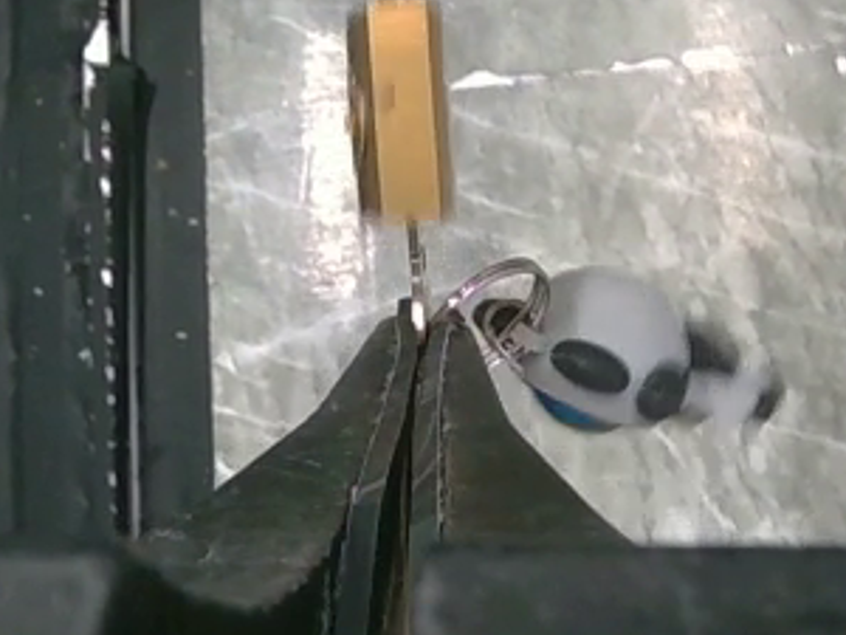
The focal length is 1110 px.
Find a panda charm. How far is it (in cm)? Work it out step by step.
Location: (616, 359)
Edge pixels: (627, 275), (627, 427)
Size in the image = 427 - 275 = 152 px
Real size ~ 2.2 cm
Distance from the camera = focal length * real size / size in the image = 1110 * 2.2 / 152 = 16.1 cm
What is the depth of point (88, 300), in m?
0.449
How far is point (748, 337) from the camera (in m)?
0.411
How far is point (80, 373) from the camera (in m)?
0.443
